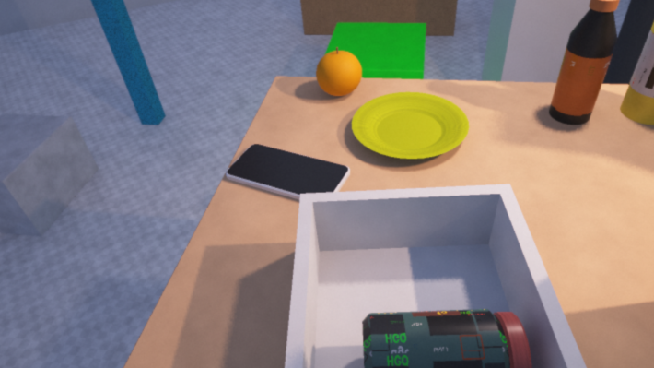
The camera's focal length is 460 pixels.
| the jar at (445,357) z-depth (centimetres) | 32.7 |
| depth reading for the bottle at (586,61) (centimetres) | 55.9 |
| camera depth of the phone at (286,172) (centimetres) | 58.0 |
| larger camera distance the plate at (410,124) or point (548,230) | plate at (410,124) |
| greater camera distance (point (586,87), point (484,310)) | point (586,87) |
